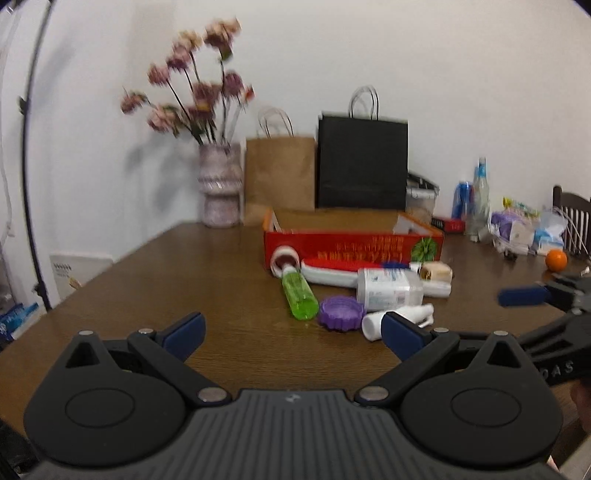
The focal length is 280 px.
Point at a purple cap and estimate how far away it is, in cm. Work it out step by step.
Pixel: (341, 314)
Edge pixels: (319, 309), (363, 316)
Span in pixels = sqrt((363 - 319)**2 + (316 - 309)**2) = 45 px
Real span ~ 5.0 cm
Depth = focal length * real span / span in pixels = 280 * 5.0 / 45 = 31.1 cm
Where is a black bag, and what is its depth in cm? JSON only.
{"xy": [362, 159], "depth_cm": 71.9}
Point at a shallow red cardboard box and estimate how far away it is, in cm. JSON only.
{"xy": [329, 234], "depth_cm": 44.6}
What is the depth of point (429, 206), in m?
0.762
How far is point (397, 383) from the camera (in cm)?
6.4
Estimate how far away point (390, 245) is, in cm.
45.9
